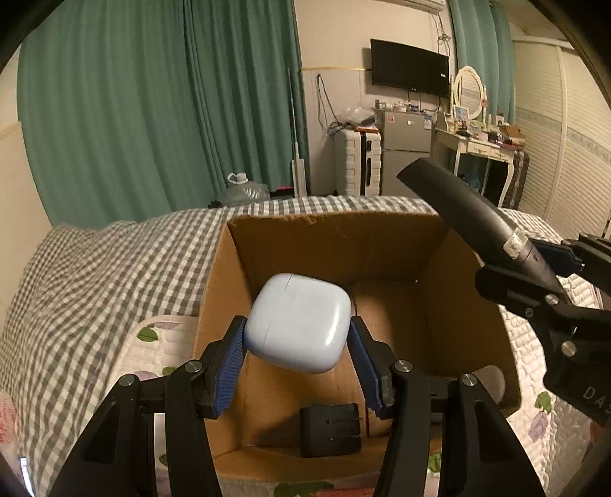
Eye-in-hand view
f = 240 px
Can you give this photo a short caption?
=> A gripper holds a pale case over an open cardboard box in a bedroom.
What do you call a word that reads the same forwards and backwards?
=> It's called a palindrome.
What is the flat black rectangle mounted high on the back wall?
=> It looks like a flat-screen television.
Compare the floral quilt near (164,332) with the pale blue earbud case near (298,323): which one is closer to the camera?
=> pale blue earbud case
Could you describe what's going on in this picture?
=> A black gripper is holding a small, pale rounded case above an open cardboard box on a bed. The bed has a checked cover and a floral quilt, and behind it are green curtains, a suitcase, a small fridge, a wall-mounted screen and a vanity table.
